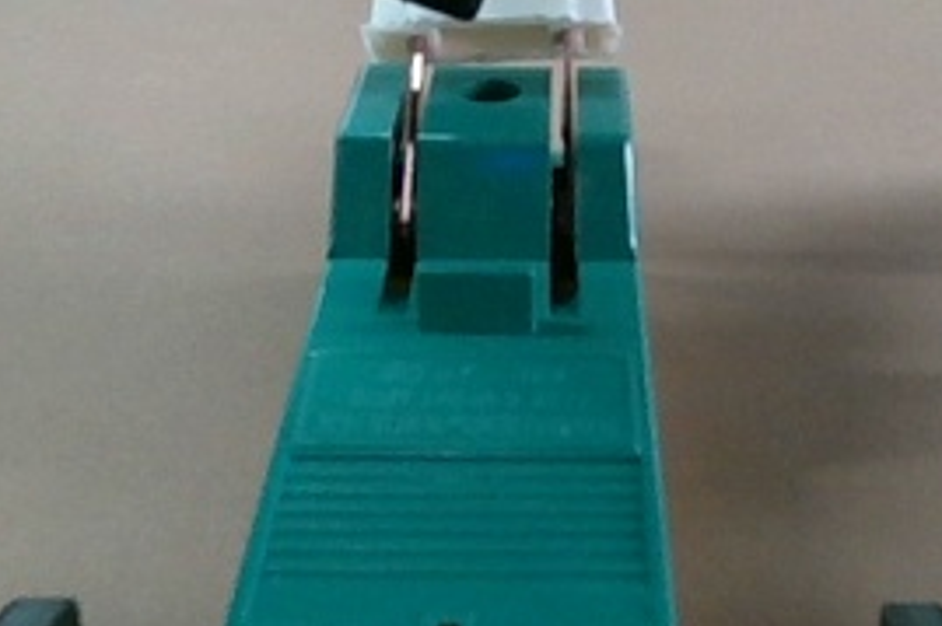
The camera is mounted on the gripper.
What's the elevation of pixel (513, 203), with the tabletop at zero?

1.6in

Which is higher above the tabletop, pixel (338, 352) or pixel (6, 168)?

pixel (338, 352)

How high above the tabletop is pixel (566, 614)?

1.1in

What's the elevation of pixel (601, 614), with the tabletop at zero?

1.1in

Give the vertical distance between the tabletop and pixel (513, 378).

1.2in

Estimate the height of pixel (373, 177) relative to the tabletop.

1.7in

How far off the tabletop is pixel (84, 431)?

0.0in

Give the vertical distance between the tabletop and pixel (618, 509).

1.2in

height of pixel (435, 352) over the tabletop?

1.2in

